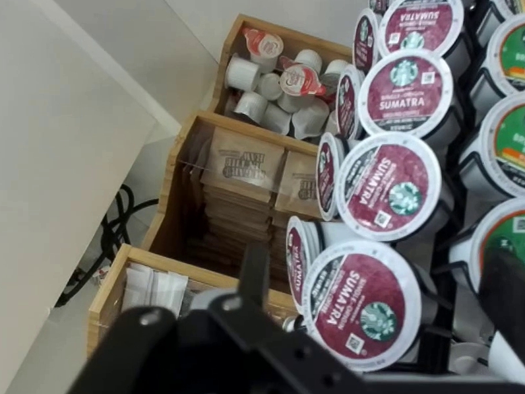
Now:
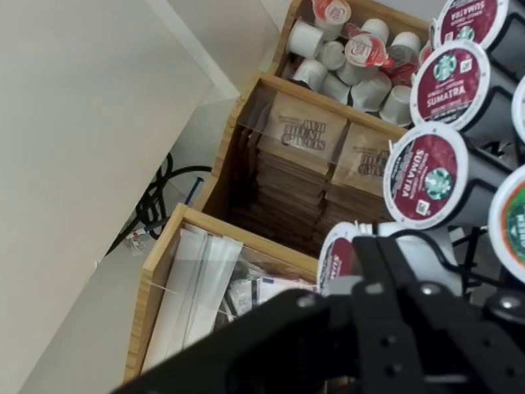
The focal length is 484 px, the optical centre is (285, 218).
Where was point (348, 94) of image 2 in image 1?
[290, 121]
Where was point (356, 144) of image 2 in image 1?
[295, 171]
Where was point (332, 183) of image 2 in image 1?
[276, 210]
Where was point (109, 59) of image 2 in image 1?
[49, 108]
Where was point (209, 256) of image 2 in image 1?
[157, 292]
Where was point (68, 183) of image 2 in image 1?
[14, 232]
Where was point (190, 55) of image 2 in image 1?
[132, 97]
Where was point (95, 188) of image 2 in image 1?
[43, 234]
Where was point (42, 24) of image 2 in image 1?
out of view
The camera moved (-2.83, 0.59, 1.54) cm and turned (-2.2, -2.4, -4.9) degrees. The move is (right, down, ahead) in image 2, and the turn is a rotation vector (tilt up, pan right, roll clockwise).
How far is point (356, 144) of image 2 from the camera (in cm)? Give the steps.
Same point in image 1: (295, 171)
Lens distortion: small
With the camera's turn undone = (295, 171) rotated by (2.2, 2.4, 4.9) degrees = (320, 154)
Shift in x = 320 - 356 = -36 px
Pixels from centre = 320 - 285 = 35 px
Depth = (focal length · move right - pixels from centre · move ahead) / shift = (484 · (-2.83) - 35 · 1.54) / (-36) = (-1369.72 - 53.9) / (-36) = -1423.62 / (-36) = 39.5 cm
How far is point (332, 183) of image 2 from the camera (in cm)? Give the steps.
Same point in image 1: (276, 210)
Lens distortion: small
With the camera's turn undone = (276, 210) rotated by (2.2, 2.4, 4.9) degrees = (298, 192)
Shift in x = 298 - 332 = -34 px
Pixels from centre = 298 - 285 = 13 px
Depth = (focal length · move right - pixels from centre · move ahead) / shift = (484 · (-2.83) - 13 · 1.54) / (-34) = (-1369.72 - 20.02) / (-34) = -1389.74 / (-34) = 40.9 cm
